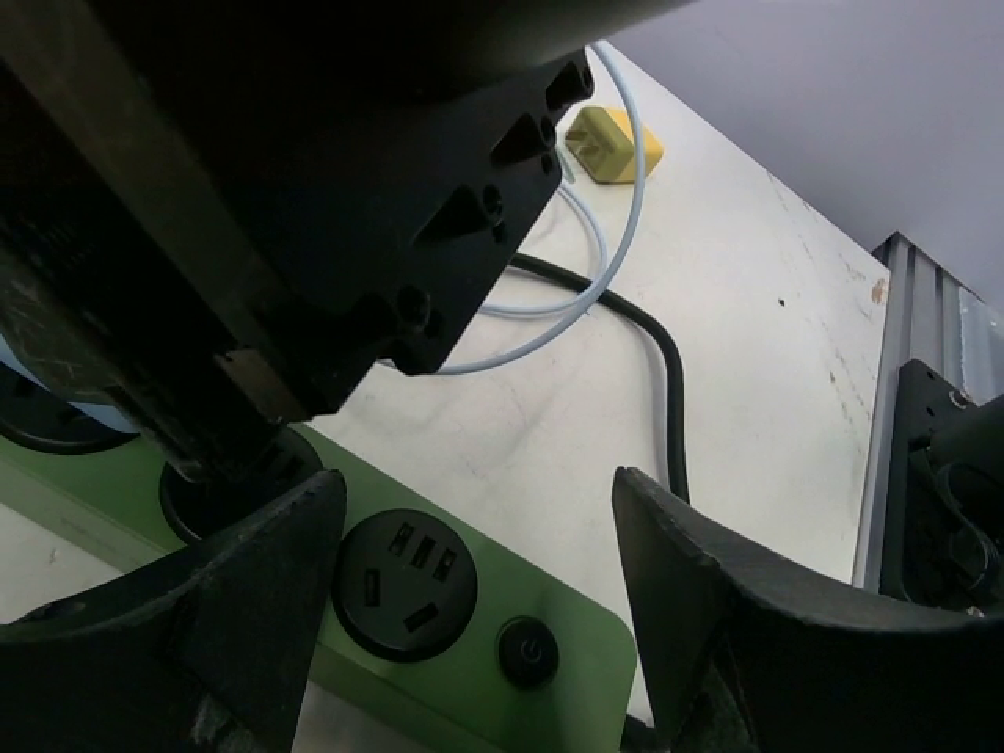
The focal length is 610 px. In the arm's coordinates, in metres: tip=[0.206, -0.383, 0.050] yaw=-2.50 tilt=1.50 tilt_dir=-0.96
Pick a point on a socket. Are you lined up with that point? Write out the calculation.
Socket: at (405, 573)
Going straight down, the gripper lands at: (450, 515)
Gap right in the image: about -0.010 m
Gap up in the image: about -0.017 m
Image right, in the arm's axes = (cos(yaw), sin(yaw)) = (cos(-2.50), sin(-2.50)) = (-0.801, -0.598)
Image up, in the arm's axes = (-sin(yaw), cos(yaw)) = (0.598, -0.801)
Move = gap right * image right + gap up * image up = -0.010 * (-0.801, -0.598) + (-0.017) * (0.598, -0.801) = (-0.002, 0.020) m
Target = tip + move = (0.206, -0.383) + (-0.002, 0.020) = (0.204, -0.363) m
Distance to move = sqrt((-0.002)^2 + 0.020^2) = 0.02010 m
Lined up (within 0.02 m)? 0.02010 >= 0.02, so no
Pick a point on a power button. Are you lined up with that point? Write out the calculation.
Power button: at (527, 647)
Going straight down, the gripper lands at: (450, 515)
Gap right in the image: about 0.022 m
Gap up in the image: about -0.030 m
Image right, in the arm's axes = (cos(yaw), sin(yaw)) = (cos(-2.50), sin(-2.50)) = (-0.801, -0.598)
Image up, in the arm's axes = (-sin(yaw), cos(yaw)) = (0.598, -0.801)
Move = gap right * image right + gap up * image up = 0.022 * (-0.801, -0.598) + (-0.030) * (0.598, -0.801) = (-0.036, 0.011) m
Target = tip + move = (0.206, -0.383) + (-0.036, 0.011) = (0.170, -0.372) m
Distance to move = sqrt((-0.036)^2 + 0.011^2) = 0.038 m
Lined up (within 0.02 m)? 0.038 >= 0.02, so no
